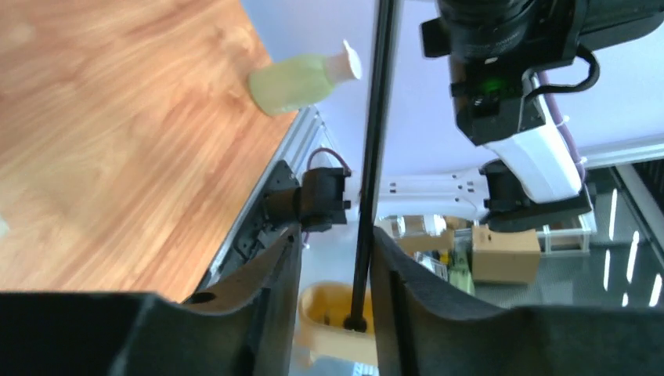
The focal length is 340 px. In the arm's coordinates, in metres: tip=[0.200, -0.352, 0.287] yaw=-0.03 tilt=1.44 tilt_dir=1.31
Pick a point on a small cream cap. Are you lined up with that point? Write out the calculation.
Small cream cap: pixel (342, 64)
Where the gripper would land if lowered vertically: (35, 277)
Offset right in the picture ≈ 0.219 m
Offset up in the picture ≈ 0.337 m
Picture right, in the arm's axes = (cos(yaw), sin(yaw)) = (cos(-0.03), sin(-0.03)) = (1.000, -0.030)
Picture up, in the arm's axes = (-sin(yaw), cos(yaw)) = (0.030, 1.000)
Move = offset right · picture right + offset up · picture up = 0.219 · (1.000, -0.030) + 0.337 · (0.030, 1.000) = (0.229, 0.330) m
Target = tip + move = (0.200, -0.352) + (0.229, 0.330) = (0.429, -0.022) m
Distance to move = √(0.229² + 0.330²) = 0.402 m
Lined up (within 0.02 m)? 0.402 ≥ 0.02, so no
